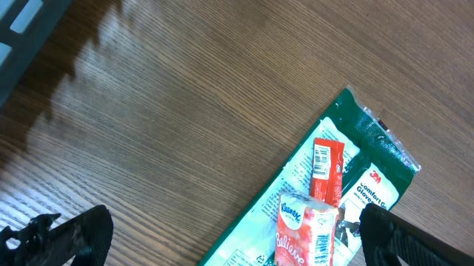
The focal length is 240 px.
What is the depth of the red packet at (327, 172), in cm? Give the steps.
True size ≈ 2.8 cm
Edges: (313, 171), (341, 174)
Size in the image = √((341 - 313)² + (174 - 171)²) = 28 px
Depth = focal length · true size / size in the image = 240 · 2.8 / 28 = 24.0 cm
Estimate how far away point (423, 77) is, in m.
0.281
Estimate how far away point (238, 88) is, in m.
0.235
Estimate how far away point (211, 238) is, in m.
0.233
